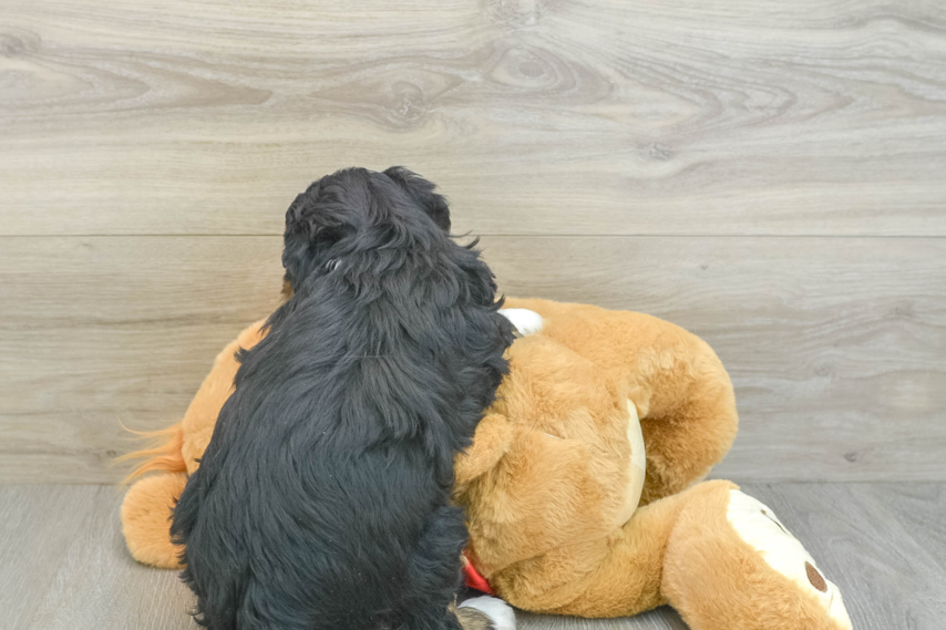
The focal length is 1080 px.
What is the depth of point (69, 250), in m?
0.845
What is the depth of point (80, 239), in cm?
84.1
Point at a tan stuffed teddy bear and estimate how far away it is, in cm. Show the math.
Location: (593, 493)
Edges: (199, 393), (836, 592)
Size in pixels = √((836 − 199)² + (592 − 393)²) = 667 px
True size ≈ 42.7 cm
Distance = focal length × true size / size in pixels = 1080 × 42.7 / 667 = 69.1 cm
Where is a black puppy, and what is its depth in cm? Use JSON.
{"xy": [349, 446], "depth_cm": 60.9}
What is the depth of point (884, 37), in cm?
80.1
